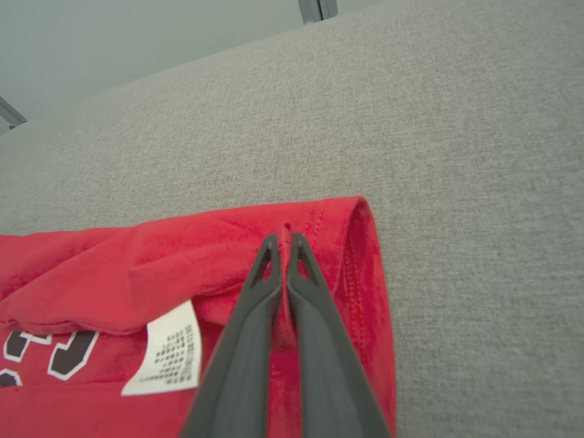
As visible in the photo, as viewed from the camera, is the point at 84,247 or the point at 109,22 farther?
the point at 109,22

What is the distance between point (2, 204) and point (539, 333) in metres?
0.43

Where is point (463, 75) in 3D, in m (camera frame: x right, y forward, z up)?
(0.105, 0.187, 0.088)

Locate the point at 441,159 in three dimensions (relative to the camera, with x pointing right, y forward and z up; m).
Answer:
(0.076, 0.156, 0.030)

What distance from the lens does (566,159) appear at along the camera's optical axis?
138mm

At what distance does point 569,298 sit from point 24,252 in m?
0.30

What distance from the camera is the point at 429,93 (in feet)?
0.61

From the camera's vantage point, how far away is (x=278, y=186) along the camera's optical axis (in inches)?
6.98

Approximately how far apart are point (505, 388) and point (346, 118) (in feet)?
0.51

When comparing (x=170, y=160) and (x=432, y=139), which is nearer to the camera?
(x=432, y=139)

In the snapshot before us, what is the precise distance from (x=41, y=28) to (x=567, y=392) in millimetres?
1055

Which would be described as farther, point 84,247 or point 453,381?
point 84,247

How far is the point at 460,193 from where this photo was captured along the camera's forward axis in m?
0.14

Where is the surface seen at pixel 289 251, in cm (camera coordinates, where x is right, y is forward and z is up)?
(-0.1, 9.3, -1.0)

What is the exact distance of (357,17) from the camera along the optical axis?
0.946ft

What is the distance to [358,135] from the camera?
0.18 metres

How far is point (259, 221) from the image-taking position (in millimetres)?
128

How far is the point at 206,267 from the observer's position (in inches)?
4.66

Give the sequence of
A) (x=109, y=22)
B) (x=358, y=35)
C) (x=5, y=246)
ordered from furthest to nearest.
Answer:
(x=109, y=22) > (x=358, y=35) > (x=5, y=246)

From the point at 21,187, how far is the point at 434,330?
0.39 meters

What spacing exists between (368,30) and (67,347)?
32.0 cm

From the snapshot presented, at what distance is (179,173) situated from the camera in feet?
0.70

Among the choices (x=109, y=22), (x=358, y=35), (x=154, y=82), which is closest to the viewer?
(x=358, y=35)
